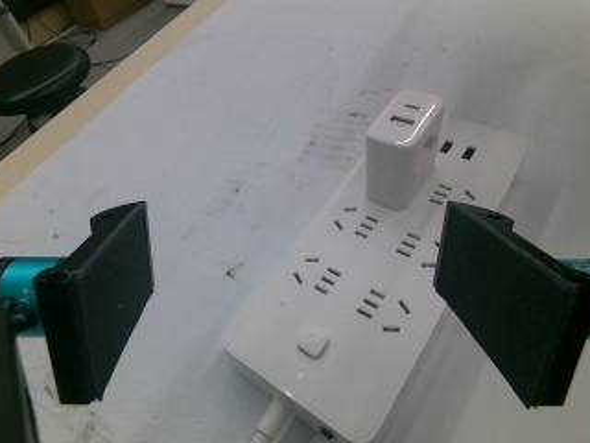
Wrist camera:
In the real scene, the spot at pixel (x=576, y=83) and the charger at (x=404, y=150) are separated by 22.4 cm, point to point.
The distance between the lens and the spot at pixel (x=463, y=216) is 10.1 cm.
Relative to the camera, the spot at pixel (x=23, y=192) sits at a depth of 34.2 cm.
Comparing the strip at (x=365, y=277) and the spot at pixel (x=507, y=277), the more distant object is the strip at (x=365, y=277).
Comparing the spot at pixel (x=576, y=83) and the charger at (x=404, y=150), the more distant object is the spot at pixel (x=576, y=83).
